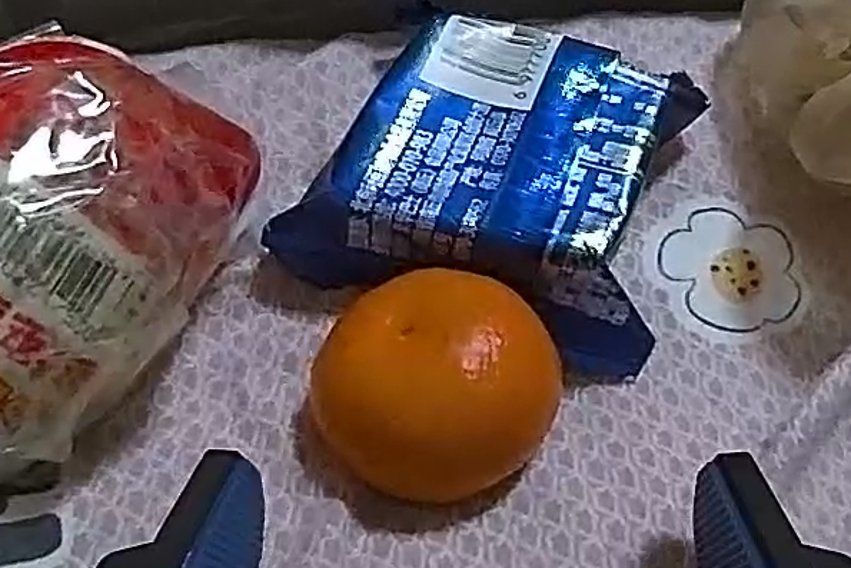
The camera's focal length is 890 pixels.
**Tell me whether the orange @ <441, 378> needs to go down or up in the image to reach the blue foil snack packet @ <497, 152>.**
up

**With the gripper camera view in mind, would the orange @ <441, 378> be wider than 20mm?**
yes

